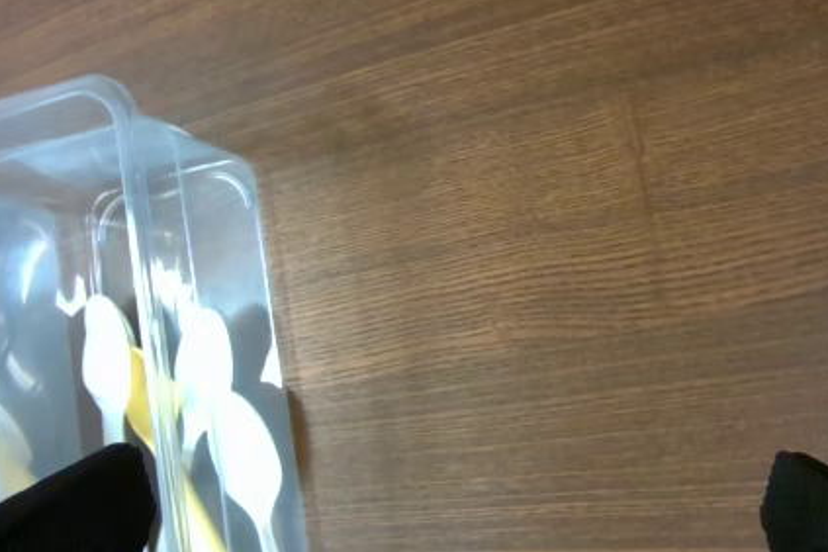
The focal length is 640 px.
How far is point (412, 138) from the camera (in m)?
0.309
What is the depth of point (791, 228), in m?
0.260
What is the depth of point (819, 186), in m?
0.258
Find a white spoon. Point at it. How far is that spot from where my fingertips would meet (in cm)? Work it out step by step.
Where the fingertips would meet: at (454, 479), depth ≈ 9.5 cm
White spoon: at (202, 357), depth ≈ 33.2 cm
Forward = object depth − fingertip depth = 33.2 − 9.5 = 23.7 cm
Right of the fingertips ≈ -13.3 cm
Down from the fingertips ≈ 2.3 cm
Total distance = √(forward² + right² + down²) = √(23.7² + (-13.3)² + 2.3²) = 27.3 cm
